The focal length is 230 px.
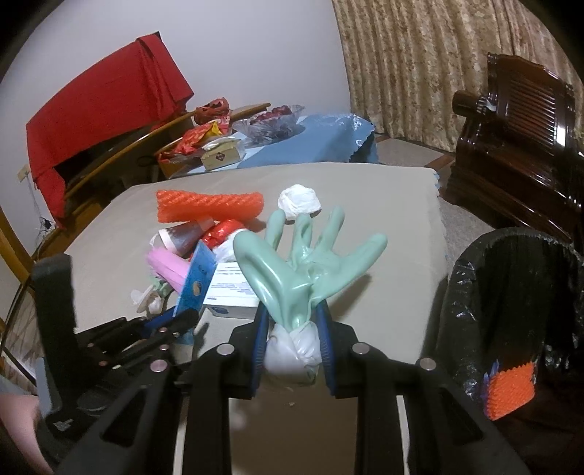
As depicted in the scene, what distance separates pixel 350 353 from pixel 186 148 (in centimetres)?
78.0

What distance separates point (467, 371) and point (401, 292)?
114 mm

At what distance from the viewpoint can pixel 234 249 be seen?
0.405 feet

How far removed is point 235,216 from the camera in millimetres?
289

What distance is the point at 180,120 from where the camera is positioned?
3.473 feet

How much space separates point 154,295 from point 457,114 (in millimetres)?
1308

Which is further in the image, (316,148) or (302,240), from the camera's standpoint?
(316,148)

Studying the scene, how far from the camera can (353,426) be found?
0.415 feet

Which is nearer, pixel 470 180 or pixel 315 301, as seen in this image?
pixel 315 301

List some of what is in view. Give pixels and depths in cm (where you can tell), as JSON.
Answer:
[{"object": "green rubber glove", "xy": [306, 259], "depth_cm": 14.0}, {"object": "black-lined trash bin", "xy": [511, 292]}, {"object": "dark wooden chair", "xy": [518, 145]}, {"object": "cluttered blue-covered table", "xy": [313, 139], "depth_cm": 62.1}]

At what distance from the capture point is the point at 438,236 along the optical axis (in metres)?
0.247

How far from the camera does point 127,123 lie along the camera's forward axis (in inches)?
37.07

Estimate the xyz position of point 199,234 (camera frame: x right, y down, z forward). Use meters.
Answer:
(-0.123, -0.020, 0.281)

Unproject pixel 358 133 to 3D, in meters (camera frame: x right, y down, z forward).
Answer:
(0.269, -0.467, 0.796)

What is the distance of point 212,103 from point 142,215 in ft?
3.598

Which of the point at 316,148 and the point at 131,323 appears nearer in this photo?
the point at 131,323

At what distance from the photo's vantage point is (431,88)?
1266 mm

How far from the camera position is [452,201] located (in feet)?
3.321
